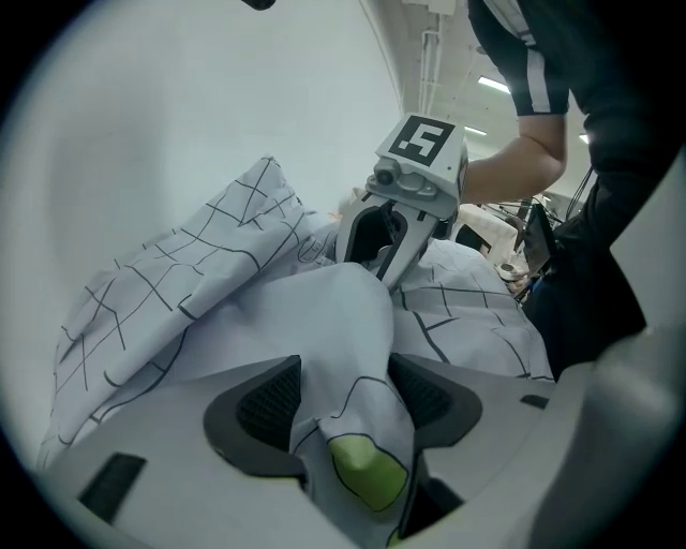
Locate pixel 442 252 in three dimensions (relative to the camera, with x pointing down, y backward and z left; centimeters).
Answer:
(-4.1, -27.7, -19.1)

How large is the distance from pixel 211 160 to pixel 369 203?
0.372 meters

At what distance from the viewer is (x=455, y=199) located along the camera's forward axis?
0.418ft

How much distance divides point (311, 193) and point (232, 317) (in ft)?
2.210

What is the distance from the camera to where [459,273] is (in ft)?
0.711

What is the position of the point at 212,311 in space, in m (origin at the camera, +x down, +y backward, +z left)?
(0.033, -0.119, 0.114)

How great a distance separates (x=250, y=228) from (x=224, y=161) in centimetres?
29.3

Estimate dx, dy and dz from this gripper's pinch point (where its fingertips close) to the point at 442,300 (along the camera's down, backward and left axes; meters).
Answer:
(-0.022, -0.062, -0.111)

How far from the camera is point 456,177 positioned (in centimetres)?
10.5

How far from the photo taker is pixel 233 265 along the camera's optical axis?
0.409 ft

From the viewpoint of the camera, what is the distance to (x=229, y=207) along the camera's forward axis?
10.19 inches

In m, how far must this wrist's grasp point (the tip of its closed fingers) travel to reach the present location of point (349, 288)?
0.043

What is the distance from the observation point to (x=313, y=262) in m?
0.215

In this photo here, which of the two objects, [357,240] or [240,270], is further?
[357,240]

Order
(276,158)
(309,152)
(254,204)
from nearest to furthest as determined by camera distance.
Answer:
1. (254,204)
2. (276,158)
3. (309,152)

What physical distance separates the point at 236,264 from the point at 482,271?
36.2 centimetres

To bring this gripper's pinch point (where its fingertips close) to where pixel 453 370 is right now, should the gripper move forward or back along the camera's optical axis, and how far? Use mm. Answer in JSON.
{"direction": "back", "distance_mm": 55}

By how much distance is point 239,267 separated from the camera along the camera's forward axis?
127 millimetres

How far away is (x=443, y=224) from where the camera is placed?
6.19 inches

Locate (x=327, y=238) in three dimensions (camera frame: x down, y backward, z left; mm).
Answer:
(-57, -255, 22)

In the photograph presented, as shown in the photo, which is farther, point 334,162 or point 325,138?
point 334,162

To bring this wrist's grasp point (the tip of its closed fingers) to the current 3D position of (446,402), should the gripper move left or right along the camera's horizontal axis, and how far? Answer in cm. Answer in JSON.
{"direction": "right", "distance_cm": 3.0}

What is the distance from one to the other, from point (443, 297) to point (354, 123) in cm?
112.8

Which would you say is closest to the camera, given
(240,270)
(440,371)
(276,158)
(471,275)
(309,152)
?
(440,371)

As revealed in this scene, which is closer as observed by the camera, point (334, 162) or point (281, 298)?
point (281, 298)

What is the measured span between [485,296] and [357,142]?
1158mm

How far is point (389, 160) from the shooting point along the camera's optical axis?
13.7 centimetres
